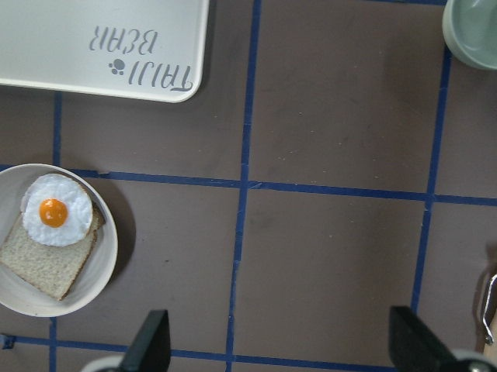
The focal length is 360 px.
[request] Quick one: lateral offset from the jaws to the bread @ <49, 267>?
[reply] Around 27.4cm left.
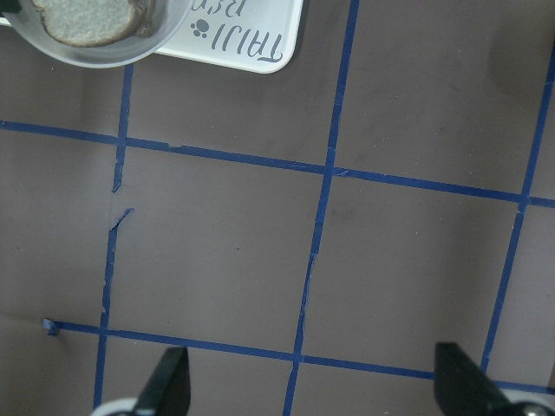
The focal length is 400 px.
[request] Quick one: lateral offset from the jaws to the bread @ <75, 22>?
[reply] Around 18.3cm left.
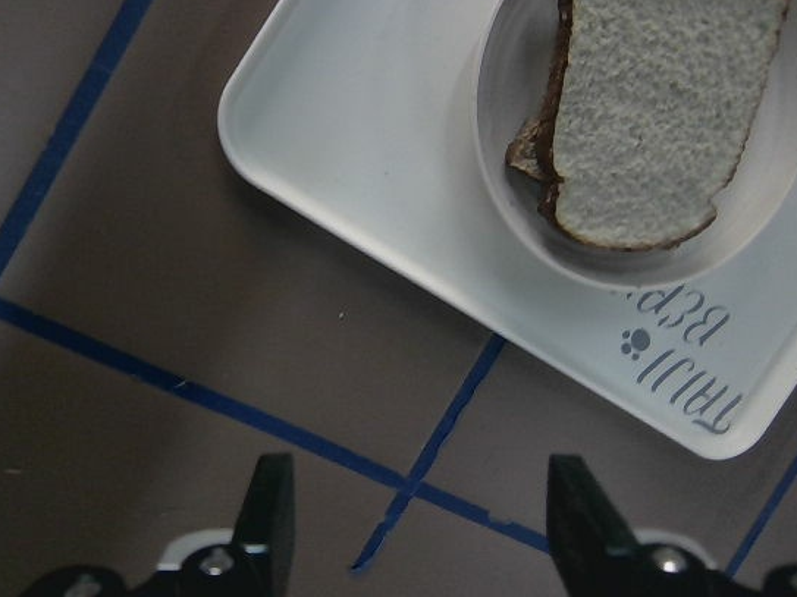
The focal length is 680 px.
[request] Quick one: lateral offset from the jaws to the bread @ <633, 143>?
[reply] Around 10.9cm right.
